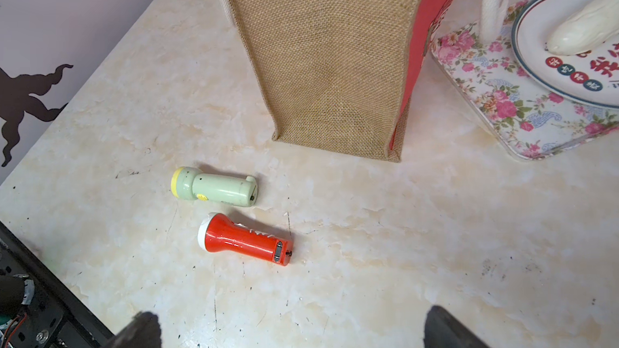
Were the pale green flashlight dragged directly toward the gripper, would it drift left or right in this view?
1: left
2: right
2
If the gripper must move away from the pale green flashlight, should it shift left or right in this view?
1: right
2: left
1
Starting at the middle of the photo, does the path to the floral tray seen at (540, 124) head away from or towards the right border?
1: away from
2: towards
2
